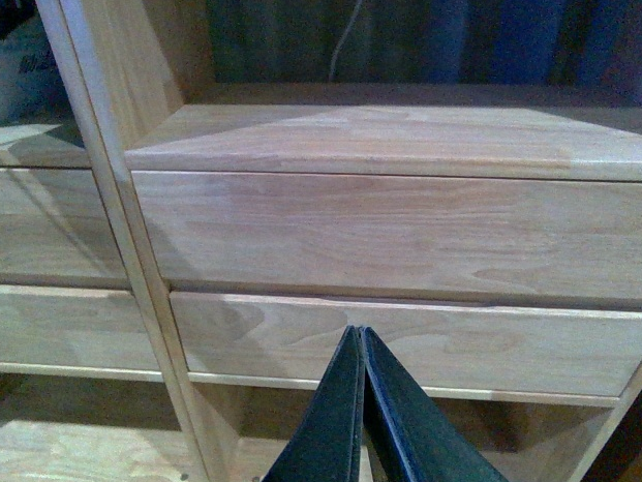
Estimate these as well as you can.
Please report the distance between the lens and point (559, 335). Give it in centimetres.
roughly 47.8 centimetres
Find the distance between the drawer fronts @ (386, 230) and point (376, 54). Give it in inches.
roughly 16.3 inches
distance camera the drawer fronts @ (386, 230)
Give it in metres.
roughly 0.413 metres
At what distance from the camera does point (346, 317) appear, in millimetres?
roughly 486 millimetres
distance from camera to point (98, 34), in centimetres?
roughly 35.1 centimetres
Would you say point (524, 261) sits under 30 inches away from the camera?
yes
